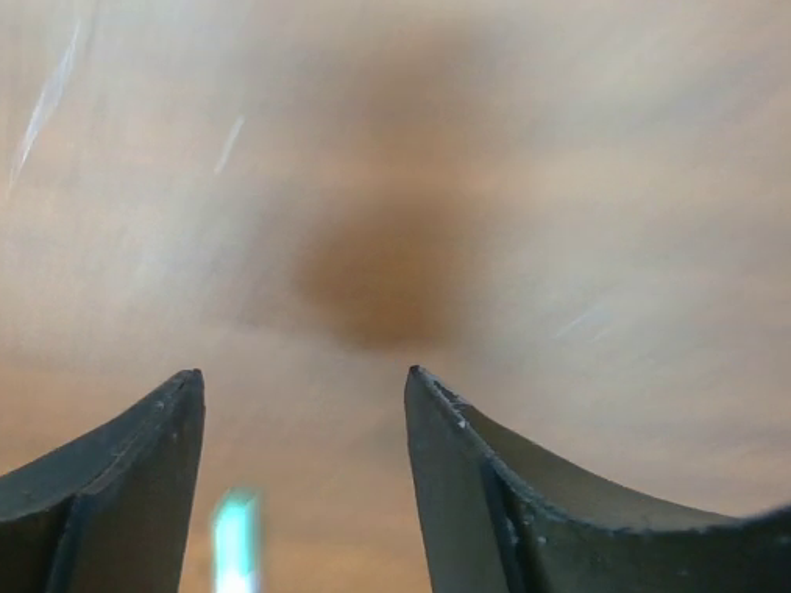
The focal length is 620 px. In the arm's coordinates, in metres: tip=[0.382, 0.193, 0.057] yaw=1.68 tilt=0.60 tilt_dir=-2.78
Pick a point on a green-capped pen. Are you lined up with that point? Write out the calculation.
Green-capped pen: at (237, 581)
Where the gripper would land if it went straight down: (327, 326)
Gap right in the image: about -0.035 m
Gap up in the image: about -0.104 m
Image right, in the arm's axes = (cos(yaw), sin(yaw)) = (cos(1.68), sin(1.68)) = (-0.109, 0.994)
Image up, in the arm's axes = (-sin(yaw), cos(yaw)) = (-0.994, -0.109)
Move = gap right * image right + gap up * image up = -0.035 * (-0.109, 0.994) + (-0.104) * (-0.994, -0.109) = (0.107, -0.023) m
New position = tip + move = (0.382, 0.193) + (0.107, -0.023) = (0.489, 0.170) m
Length of the move = sqrt(0.107^2 + (-0.023)^2) = 0.109 m
Lined up (within 0.02 m)? 0.109 >= 0.02, so no
